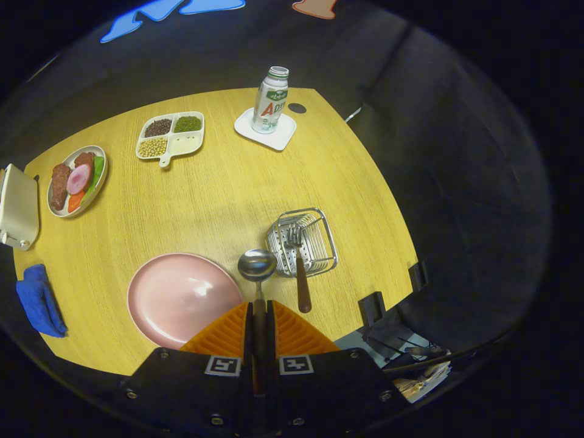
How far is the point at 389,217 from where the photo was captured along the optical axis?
1.498ft

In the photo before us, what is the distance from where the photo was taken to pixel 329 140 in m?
0.50

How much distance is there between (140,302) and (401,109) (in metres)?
0.97

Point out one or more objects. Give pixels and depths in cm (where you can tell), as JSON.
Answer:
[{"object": "spoon", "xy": [257, 266]}, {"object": "pink plate", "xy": [179, 296], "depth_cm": 25.5}, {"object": "wire cutlery holder", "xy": [302, 241]}, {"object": "blue cloth", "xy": [40, 299]}, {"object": "white coaster", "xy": [281, 138], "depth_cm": 44.5}, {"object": "milk bottle", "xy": [271, 100], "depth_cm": 33.7}]

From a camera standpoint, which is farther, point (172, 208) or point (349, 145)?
point (349, 145)

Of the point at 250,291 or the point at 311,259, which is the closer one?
the point at 250,291

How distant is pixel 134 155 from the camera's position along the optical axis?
0.32m

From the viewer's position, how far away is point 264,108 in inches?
14.26

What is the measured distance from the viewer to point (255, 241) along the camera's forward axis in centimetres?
33.5

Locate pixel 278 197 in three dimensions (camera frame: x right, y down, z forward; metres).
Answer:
(-0.024, -0.048, 0.382)

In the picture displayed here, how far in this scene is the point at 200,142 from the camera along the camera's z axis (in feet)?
1.20

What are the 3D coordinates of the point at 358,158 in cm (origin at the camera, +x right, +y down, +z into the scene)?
(18.8, -19.0, 50.7)

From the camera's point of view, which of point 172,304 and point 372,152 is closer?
point 172,304

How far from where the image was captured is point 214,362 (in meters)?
0.05

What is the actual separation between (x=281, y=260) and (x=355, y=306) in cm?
19.1

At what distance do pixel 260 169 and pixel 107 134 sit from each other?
45.0 centimetres

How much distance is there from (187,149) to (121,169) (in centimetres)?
15.7

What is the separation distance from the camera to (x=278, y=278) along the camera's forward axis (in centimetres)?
32.1
